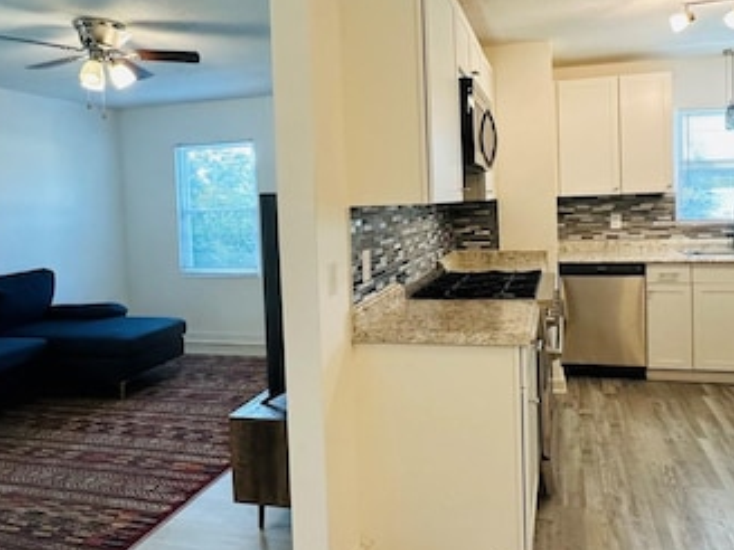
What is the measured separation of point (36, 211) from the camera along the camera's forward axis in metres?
5.48

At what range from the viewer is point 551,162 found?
166 inches

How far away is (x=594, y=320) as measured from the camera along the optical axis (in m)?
4.37

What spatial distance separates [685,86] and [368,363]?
3820 millimetres

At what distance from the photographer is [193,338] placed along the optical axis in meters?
6.24

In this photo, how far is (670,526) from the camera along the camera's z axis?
2.50 m

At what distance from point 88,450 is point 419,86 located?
2.94 m

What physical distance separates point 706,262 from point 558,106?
156 centimetres

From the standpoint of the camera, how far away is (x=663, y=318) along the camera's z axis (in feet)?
13.9

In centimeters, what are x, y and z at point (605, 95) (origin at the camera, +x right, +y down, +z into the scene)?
(182, -138, 439)

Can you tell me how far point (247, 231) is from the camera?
6.01 m

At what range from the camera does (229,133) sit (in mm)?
5864

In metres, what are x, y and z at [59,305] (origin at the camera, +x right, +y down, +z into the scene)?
(-2.66, 0.23, 5.49)

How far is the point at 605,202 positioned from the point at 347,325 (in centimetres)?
336

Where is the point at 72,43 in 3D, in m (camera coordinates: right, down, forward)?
(-1.80, -1.44, 3.73)

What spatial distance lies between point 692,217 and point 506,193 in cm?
157

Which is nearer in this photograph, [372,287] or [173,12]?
[372,287]

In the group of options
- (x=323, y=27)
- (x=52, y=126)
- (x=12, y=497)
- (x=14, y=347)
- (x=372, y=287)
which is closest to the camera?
(x=323, y=27)

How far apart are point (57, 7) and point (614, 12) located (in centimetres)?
304

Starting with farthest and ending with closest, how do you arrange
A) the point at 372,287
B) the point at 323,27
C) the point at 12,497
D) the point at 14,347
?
the point at 14,347 → the point at 12,497 → the point at 372,287 → the point at 323,27

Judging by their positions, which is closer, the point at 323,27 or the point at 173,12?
the point at 323,27

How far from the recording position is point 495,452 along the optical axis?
83.2 inches

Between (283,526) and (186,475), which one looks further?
(186,475)
